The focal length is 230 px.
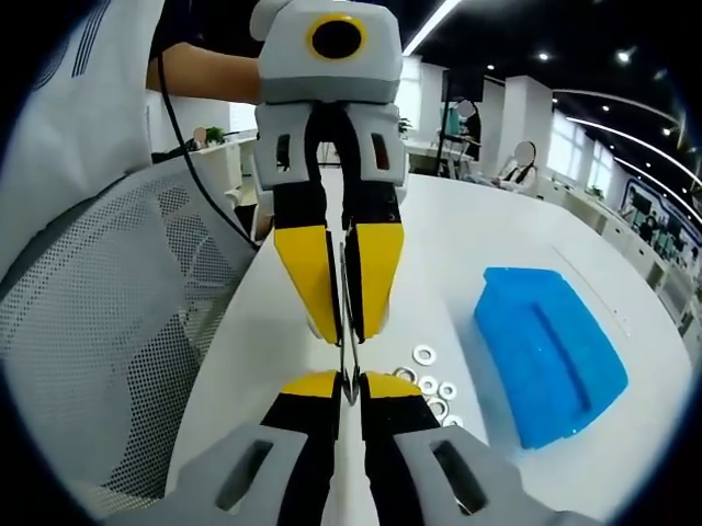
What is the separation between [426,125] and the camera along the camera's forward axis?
358.7cm

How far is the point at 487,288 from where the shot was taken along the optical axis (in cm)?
18.8

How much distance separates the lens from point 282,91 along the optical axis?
0.306 feet

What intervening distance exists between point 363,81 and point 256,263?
0.23 meters

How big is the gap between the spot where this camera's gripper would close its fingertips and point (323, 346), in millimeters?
61

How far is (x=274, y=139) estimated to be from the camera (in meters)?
0.10

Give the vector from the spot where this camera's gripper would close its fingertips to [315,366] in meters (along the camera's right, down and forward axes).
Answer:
(-0.033, 0.013, 0.038)

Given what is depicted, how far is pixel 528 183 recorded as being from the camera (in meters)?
1.60

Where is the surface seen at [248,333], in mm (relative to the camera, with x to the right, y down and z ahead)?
(-91, 57, 182)

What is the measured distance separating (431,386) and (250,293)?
19.2 cm

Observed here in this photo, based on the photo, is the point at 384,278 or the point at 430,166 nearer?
the point at 384,278

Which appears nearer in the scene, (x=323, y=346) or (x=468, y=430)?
(x=468, y=430)

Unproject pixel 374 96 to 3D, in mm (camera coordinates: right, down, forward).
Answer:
(12, -98, 105)

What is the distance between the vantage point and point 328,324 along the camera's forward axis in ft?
0.28

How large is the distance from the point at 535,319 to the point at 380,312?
0.769 feet

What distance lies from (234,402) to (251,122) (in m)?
4.96

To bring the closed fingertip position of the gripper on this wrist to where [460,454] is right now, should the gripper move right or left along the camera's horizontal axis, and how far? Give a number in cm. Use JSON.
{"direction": "right", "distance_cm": 2.6}

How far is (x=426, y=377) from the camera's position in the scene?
0.517 ft

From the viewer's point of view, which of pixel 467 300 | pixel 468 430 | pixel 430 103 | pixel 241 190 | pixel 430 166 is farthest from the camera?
pixel 430 103

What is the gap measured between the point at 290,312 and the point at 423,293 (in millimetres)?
139

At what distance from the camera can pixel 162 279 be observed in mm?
170

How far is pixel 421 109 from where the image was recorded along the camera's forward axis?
3.44 meters

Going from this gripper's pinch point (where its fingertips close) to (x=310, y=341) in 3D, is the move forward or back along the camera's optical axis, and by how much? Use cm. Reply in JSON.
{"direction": "forward", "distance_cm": 5.7}

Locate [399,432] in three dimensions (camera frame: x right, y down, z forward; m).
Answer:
(0.014, 0.050, 0.057)

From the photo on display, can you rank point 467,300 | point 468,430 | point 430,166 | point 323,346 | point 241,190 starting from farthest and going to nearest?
point 241,190
point 430,166
point 467,300
point 323,346
point 468,430

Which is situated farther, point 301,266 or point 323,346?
point 323,346

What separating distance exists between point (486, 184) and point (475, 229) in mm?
1887
